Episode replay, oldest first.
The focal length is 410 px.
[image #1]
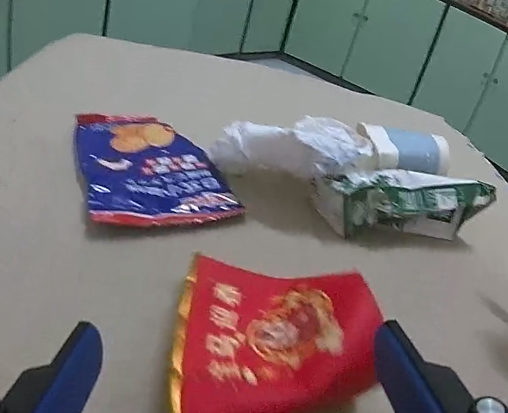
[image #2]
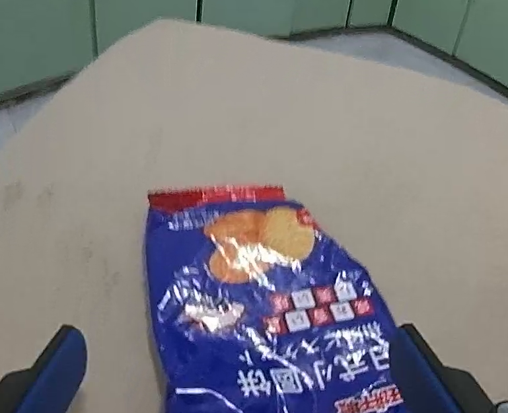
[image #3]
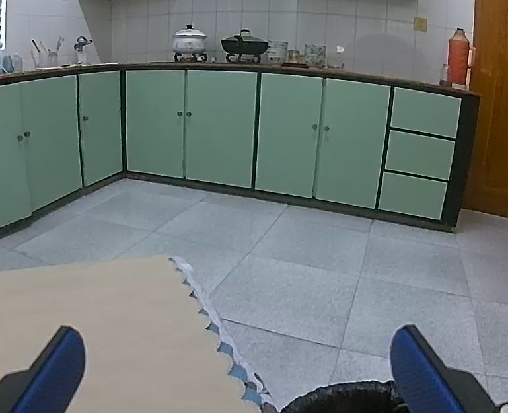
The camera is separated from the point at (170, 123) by 98.8 inches.
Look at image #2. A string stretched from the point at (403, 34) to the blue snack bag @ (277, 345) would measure 100.7 inches.
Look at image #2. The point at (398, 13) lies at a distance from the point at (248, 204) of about 99.2 inches.
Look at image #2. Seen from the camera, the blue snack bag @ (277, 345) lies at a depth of 5.6 inches.
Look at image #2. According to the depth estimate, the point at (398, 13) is 87.2 inches from the camera.
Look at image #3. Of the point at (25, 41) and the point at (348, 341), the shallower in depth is the point at (348, 341).
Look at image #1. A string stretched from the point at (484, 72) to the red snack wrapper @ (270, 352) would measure 89.5 inches.
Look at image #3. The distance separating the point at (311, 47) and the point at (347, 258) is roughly 47.5 inches.
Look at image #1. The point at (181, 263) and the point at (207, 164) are 3.6 inches apart.
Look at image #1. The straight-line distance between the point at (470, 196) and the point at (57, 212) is 11.1 inches.
